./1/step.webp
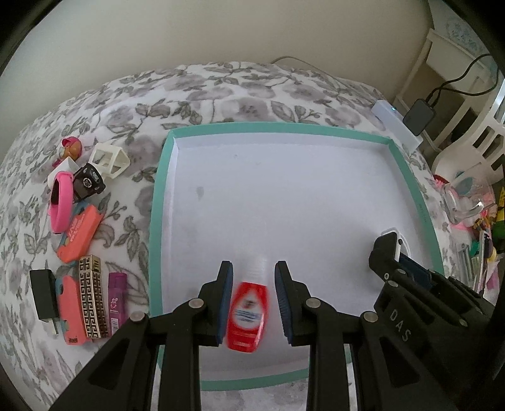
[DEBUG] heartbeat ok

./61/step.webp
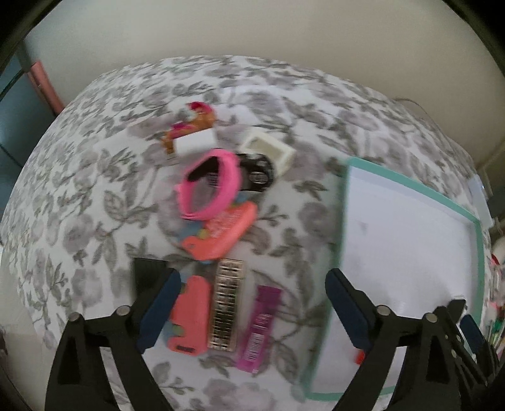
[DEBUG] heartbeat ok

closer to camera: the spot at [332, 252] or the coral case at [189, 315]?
The coral case at [189, 315]
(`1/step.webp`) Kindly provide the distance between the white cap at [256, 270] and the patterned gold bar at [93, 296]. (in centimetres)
15.1cm
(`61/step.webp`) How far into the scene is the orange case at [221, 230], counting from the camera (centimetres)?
16.1cm
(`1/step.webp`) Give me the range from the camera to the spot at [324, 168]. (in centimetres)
20.4cm
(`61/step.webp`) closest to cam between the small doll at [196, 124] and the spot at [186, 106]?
The small doll at [196, 124]
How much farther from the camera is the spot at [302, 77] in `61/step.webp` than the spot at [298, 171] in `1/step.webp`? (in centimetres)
9.1cm
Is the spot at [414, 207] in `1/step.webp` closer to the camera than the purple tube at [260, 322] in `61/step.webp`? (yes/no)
No
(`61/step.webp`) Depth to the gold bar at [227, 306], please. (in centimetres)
14.4cm
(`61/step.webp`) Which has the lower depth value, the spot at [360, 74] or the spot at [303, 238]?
The spot at [303, 238]
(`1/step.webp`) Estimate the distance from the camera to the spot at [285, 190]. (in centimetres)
18.8cm
